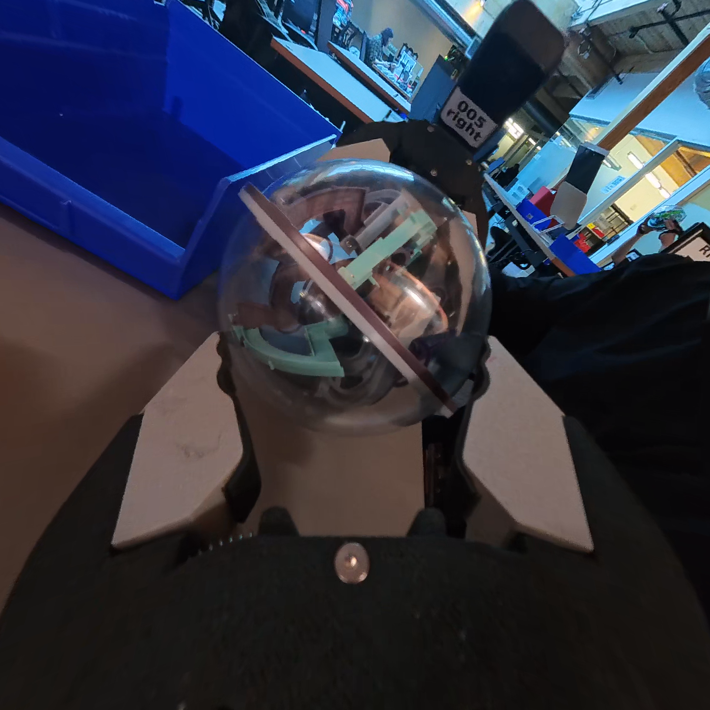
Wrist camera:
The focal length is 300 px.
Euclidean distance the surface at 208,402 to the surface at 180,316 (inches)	6.0
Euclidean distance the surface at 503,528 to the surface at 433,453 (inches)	13.7
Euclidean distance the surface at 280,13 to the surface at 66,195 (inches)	217.2
